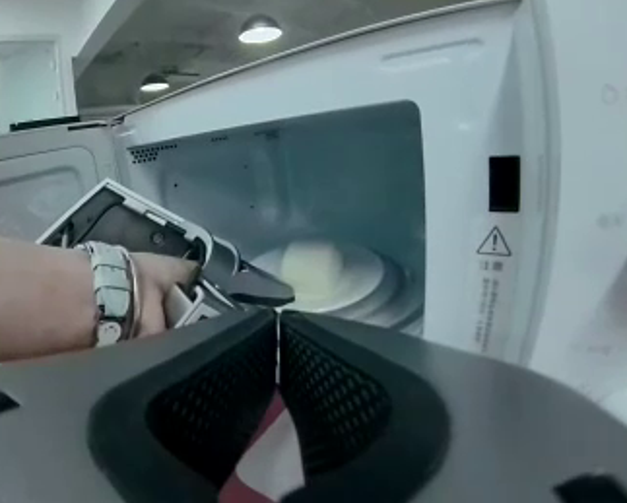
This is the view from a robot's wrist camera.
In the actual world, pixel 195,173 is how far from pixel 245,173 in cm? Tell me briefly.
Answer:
roughly 9.4 centimeters
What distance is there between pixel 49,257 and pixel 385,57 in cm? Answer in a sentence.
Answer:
The distance is about 17.9 centimeters.
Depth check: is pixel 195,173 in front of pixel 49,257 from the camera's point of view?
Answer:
Nope.
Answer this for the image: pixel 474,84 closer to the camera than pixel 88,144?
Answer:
Yep.
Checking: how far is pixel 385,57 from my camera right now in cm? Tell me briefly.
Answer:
10.4 centimeters, roughly.
